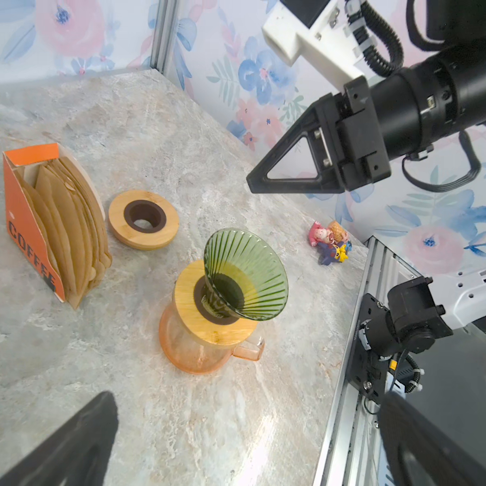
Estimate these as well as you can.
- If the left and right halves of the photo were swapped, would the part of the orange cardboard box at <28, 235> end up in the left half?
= no
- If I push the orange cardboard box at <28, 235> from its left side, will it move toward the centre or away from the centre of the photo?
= toward the centre
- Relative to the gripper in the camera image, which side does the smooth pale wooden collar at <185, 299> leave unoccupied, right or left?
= right
